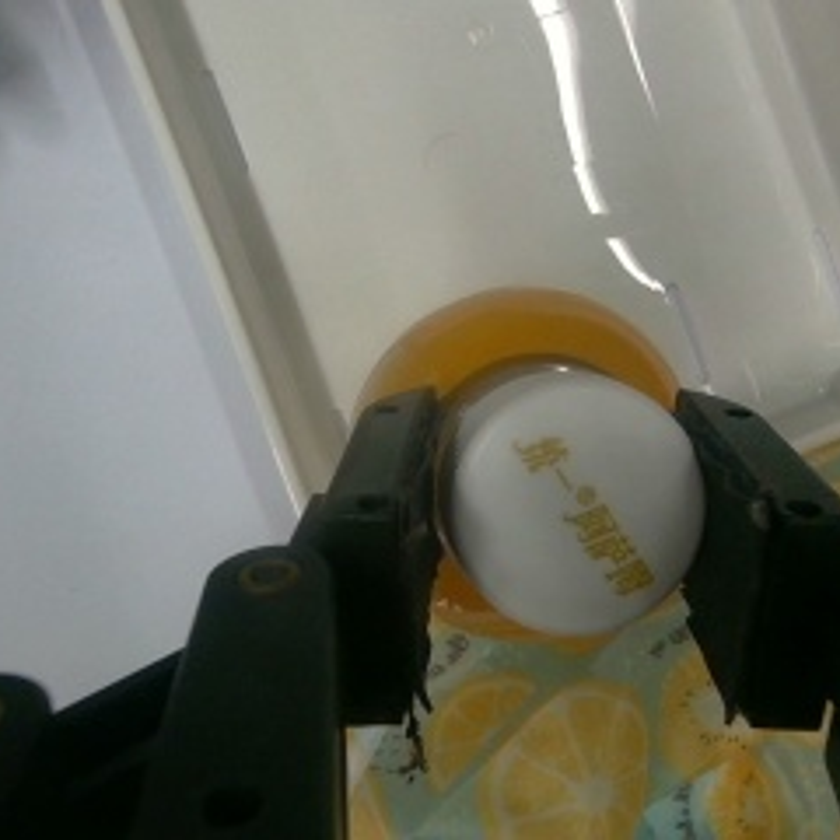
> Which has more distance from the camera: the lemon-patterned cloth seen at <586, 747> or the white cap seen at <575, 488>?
the lemon-patterned cloth
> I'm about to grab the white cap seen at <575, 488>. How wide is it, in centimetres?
3.1 cm
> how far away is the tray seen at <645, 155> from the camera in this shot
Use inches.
9.8 in
